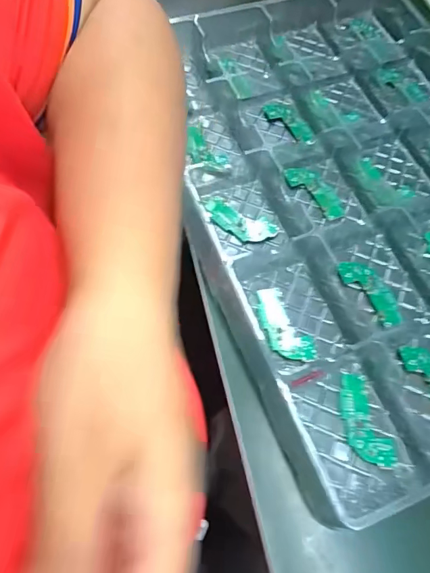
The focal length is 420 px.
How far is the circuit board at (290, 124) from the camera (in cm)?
40.5
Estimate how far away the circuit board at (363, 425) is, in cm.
28.5
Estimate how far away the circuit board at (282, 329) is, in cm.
31.4
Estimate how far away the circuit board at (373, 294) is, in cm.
32.9
